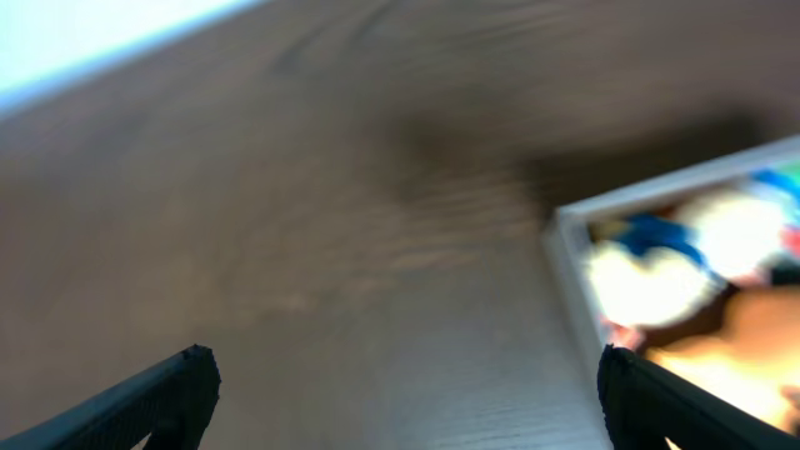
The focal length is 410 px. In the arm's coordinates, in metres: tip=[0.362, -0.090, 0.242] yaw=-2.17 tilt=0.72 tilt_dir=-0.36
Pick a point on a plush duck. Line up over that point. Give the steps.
Plush duck: at (654, 283)
Where the gripper would land: (462, 338)
Offset right in the picture ≈ 0.148 m
Offset up in the picture ≈ 0.043 m
Picture right, in the arm's axes = (cos(yaw), sin(yaw)) = (cos(-2.17), sin(-2.17)) = (-0.564, -0.826)
Picture up, in the arm's axes = (-sin(yaw), cos(yaw)) = (0.826, -0.564)
Move = offset right × picture right + offset up × picture up = 0.148 × (-0.564, -0.826) + 0.043 × (0.826, -0.564) = (-0.048, -0.146) m
Target = tip + move = (0.362, -0.090) + (-0.048, -0.146) = (0.314, -0.236) m
Length of the move = √((-0.048)² + (-0.146)²) = 0.154 m
Lined up to begin with (within 0.02 m)? 0.154 ≥ 0.02, so no
